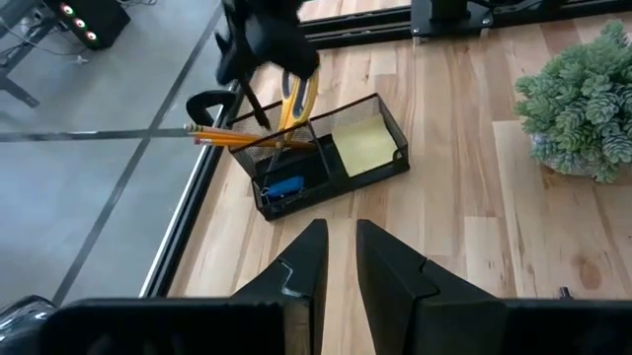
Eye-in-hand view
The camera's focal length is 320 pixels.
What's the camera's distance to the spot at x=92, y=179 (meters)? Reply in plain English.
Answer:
Seen from the camera, the spot at x=92, y=179 lies at a depth of 1.986 m.
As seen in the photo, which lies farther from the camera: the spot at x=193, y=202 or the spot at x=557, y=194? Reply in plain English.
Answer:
Of the spot at x=193, y=202 and the spot at x=557, y=194, the more distant from the viewpoint is the spot at x=193, y=202.
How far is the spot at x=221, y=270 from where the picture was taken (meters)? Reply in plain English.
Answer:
In this image, the depth of the spot at x=221, y=270 is roughly 0.413 m.
